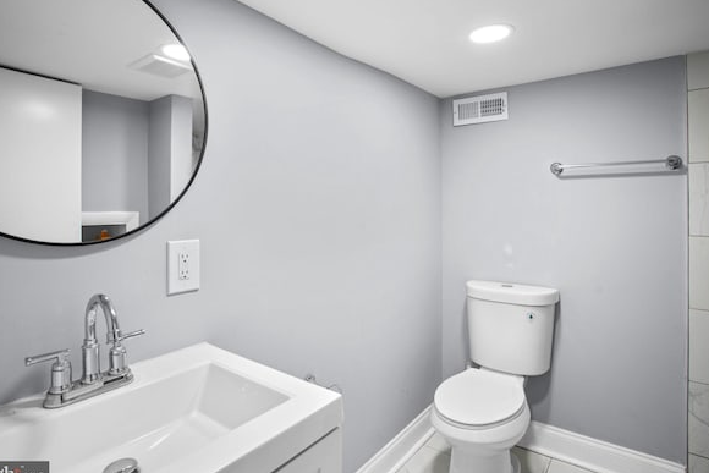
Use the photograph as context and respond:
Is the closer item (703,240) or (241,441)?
(241,441)

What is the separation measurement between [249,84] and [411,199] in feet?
3.84

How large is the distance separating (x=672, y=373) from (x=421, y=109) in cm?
185

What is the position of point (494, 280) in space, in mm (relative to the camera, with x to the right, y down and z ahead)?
(830, 259, 2373)

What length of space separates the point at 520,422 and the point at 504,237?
1018 millimetres

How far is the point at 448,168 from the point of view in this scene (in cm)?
253

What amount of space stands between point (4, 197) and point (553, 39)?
1.93 m

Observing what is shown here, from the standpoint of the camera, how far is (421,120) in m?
2.33

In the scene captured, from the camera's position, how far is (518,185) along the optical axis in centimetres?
228

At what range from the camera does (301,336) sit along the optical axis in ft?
5.26

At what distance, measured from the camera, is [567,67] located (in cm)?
199

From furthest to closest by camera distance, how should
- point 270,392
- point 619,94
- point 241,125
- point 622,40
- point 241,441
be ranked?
point 619,94
point 622,40
point 241,125
point 270,392
point 241,441

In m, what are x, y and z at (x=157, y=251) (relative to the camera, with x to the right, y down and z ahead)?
(-0.56, 0.04, 1.14)

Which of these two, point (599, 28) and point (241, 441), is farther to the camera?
point (599, 28)

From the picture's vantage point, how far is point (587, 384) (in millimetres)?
2143

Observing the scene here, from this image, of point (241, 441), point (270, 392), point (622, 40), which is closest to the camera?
point (241, 441)

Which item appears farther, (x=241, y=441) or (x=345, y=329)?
(x=345, y=329)

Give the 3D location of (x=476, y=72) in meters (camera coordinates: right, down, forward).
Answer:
(0.63, -0.85, 2.05)

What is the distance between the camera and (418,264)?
235 cm

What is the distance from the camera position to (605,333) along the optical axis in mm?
2084

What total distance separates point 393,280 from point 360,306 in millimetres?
302

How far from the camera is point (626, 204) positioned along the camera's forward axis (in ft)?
6.54

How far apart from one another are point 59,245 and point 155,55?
57cm
